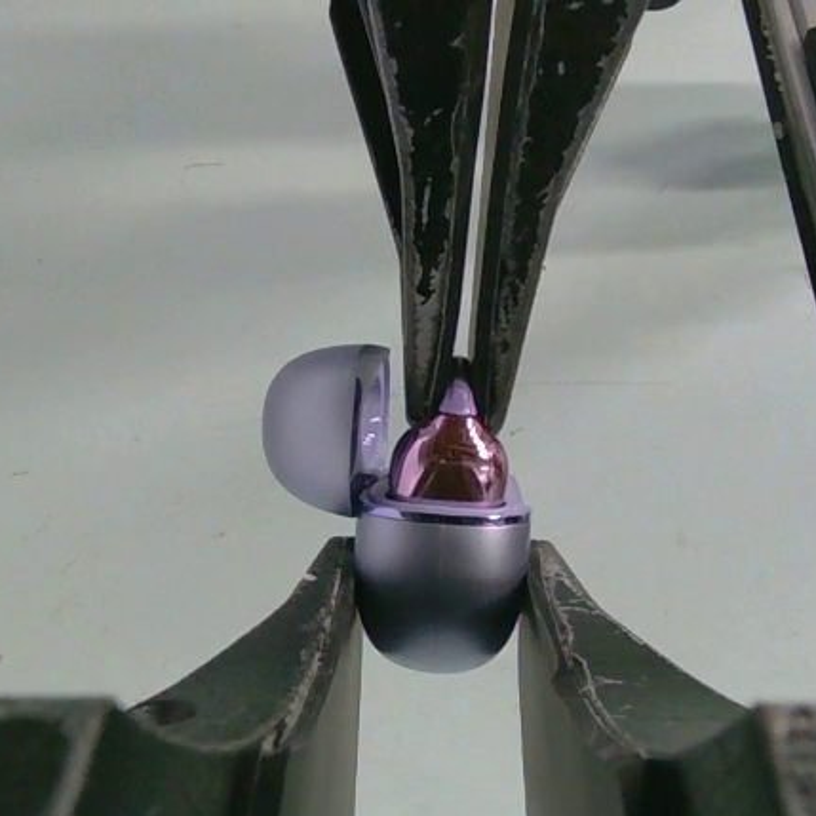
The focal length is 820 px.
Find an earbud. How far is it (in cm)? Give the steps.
Location: (434, 505)
Edge pixels: (325, 351), (499, 649)
Size in the image = √((499 - 325)² + (649 - 351)²) = 345 px
Physical size ≈ 5.3 cm
Depth = focal length × physical size / size in the image = 820 × 5.3 / 345 = 12.6 cm
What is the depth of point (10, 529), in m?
0.45
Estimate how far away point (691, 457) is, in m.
0.45
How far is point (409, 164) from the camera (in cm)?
10.4
